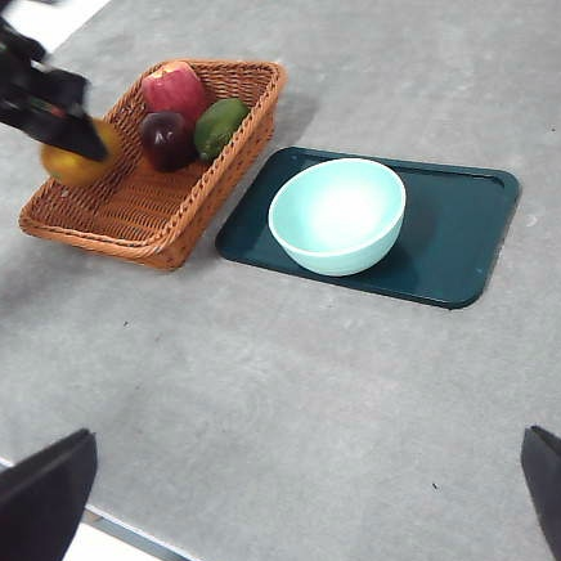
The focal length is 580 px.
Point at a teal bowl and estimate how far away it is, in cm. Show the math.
Pixel: (337, 214)
Opposite edges: (268, 217), (403, 217)
Size in pixels = 403 - 268 = 135 px
Physical size ~ 12.0 cm
Depth = focal length * physical size / size in pixels = 580 * 12.0 / 135 = 51.6 cm
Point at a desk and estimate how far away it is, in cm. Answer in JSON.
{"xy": [402, 412], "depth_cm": 43.6}
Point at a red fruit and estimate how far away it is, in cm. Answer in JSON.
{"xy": [176, 88], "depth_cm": 65.6}
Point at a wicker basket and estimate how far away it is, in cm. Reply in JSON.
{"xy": [133, 212], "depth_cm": 63.8}
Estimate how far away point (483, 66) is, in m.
0.669
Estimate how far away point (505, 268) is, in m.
0.494
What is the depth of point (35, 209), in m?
0.599
